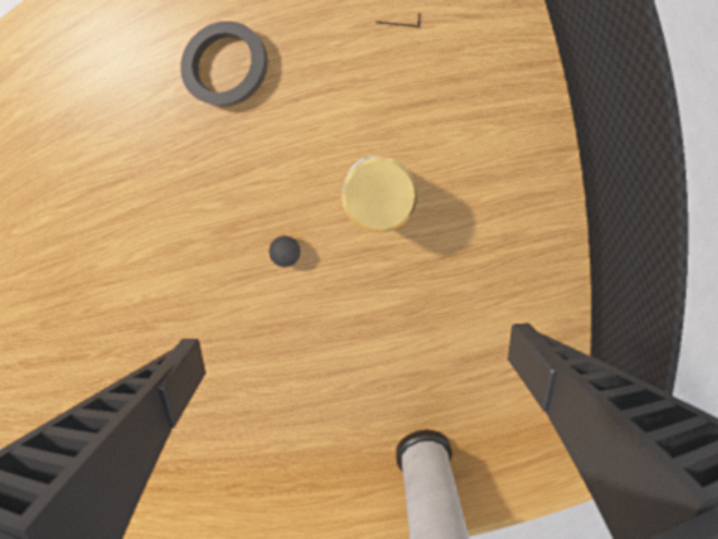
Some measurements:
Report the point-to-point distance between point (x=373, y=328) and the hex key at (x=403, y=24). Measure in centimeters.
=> 39.3 cm
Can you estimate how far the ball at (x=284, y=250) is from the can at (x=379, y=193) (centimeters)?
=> 14.8 cm
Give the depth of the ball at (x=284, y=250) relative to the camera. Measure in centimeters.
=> 47.4 cm
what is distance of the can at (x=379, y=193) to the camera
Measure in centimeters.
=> 38.5 cm
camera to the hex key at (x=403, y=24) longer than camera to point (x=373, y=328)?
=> no
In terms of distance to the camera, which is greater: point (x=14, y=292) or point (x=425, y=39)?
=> point (x=14, y=292)
